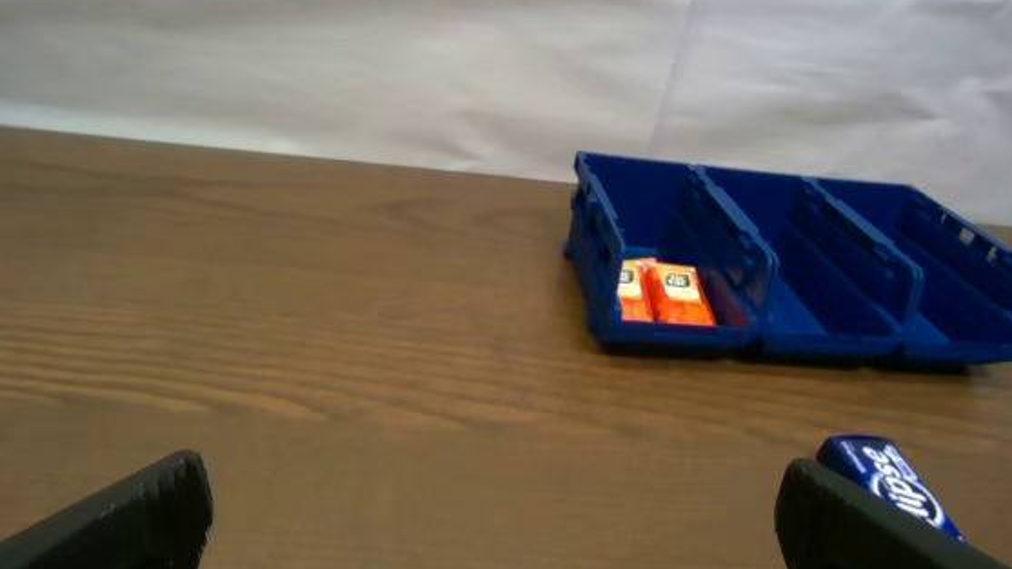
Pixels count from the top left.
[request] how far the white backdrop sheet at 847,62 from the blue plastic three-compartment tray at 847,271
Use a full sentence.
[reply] The distance of the white backdrop sheet at 847,62 from the blue plastic three-compartment tray at 847,271 is about 0.257 m.
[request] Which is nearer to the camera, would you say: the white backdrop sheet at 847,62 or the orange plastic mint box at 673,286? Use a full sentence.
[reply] Of the two, the white backdrop sheet at 847,62 and the orange plastic mint box at 673,286, the one nearest the camera is the orange plastic mint box.
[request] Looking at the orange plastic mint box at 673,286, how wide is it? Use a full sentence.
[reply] The width of the orange plastic mint box at 673,286 is 0.039 m.
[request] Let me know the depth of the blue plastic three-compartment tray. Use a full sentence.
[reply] The estimated depth of the blue plastic three-compartment tray from the camera is 0.425 m.
